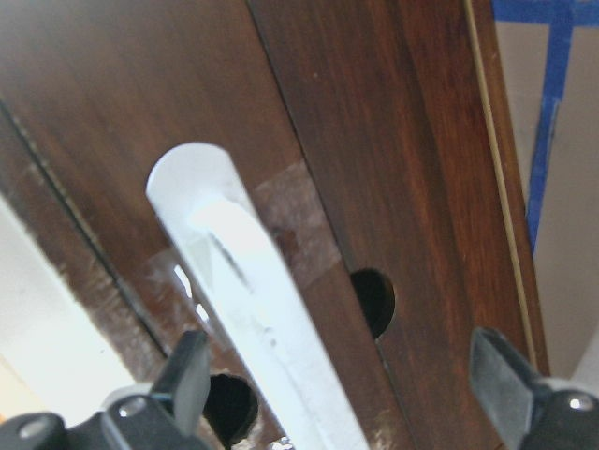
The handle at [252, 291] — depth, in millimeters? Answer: 128 mm
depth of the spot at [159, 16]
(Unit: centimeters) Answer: 13.3 cm
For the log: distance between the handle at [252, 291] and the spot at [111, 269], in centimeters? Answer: 4.9 cm
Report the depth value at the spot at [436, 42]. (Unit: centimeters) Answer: 18.5 cm
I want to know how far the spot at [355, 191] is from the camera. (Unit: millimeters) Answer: 182 mm
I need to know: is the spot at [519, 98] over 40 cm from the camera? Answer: no
